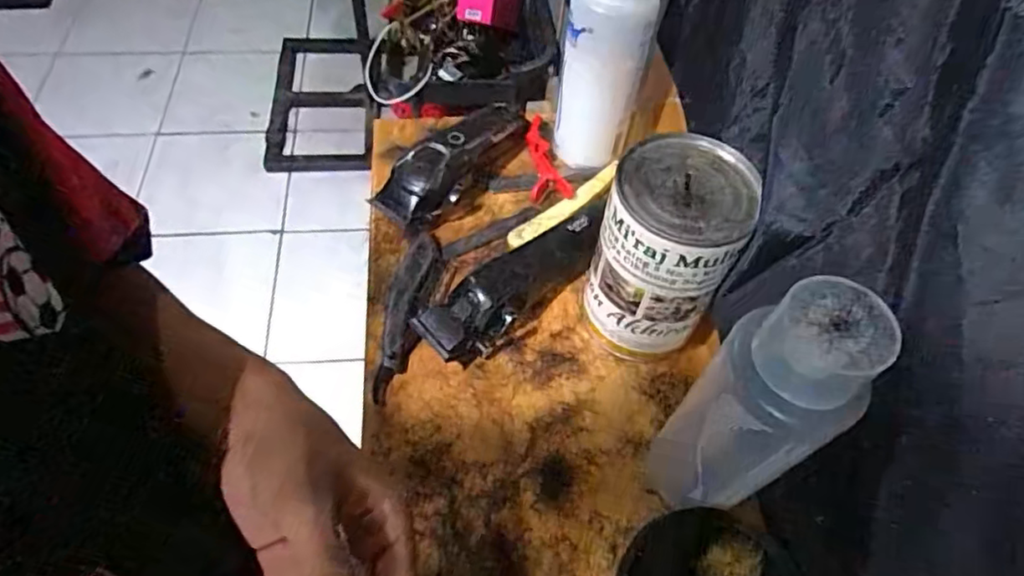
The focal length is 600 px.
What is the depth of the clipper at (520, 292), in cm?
44.4
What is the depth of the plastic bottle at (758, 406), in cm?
31.0
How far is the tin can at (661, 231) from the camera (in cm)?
40.2
